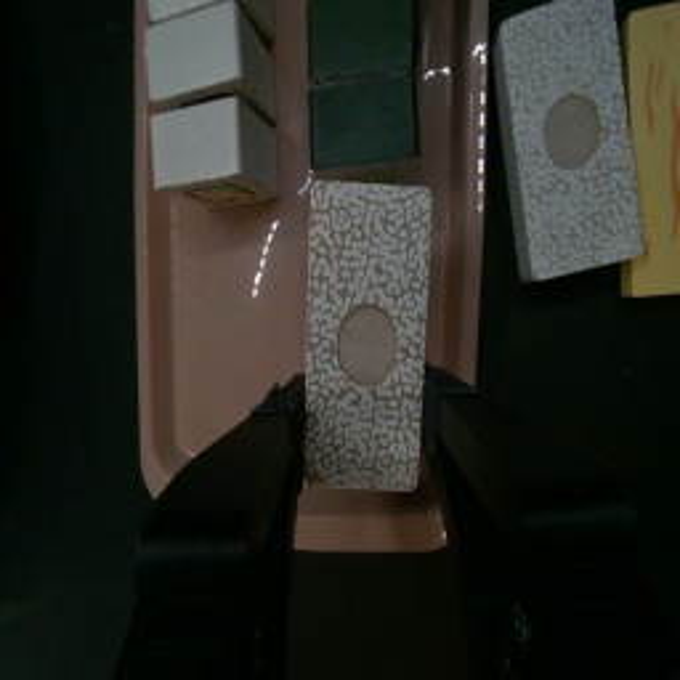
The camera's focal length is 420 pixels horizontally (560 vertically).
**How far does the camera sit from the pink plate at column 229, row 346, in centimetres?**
Roughly 18 cm.

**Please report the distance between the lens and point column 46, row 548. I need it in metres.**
Approximately 0.21 m.

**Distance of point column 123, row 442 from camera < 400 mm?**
yes

